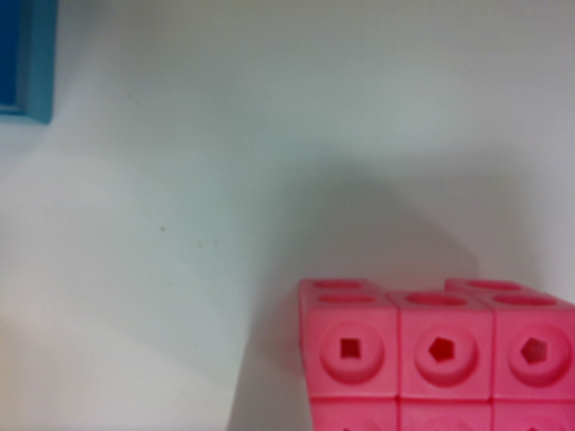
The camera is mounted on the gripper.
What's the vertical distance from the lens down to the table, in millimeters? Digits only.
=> 150
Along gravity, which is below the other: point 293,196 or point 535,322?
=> point 293,196
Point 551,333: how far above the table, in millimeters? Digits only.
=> 40
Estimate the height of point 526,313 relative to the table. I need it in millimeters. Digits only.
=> 39
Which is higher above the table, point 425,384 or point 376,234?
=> point 425,384
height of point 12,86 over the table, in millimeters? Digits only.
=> 27
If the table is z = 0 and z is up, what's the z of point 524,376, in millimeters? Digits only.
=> 40
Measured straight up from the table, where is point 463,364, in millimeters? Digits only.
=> 39
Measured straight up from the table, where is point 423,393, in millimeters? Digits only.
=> 39
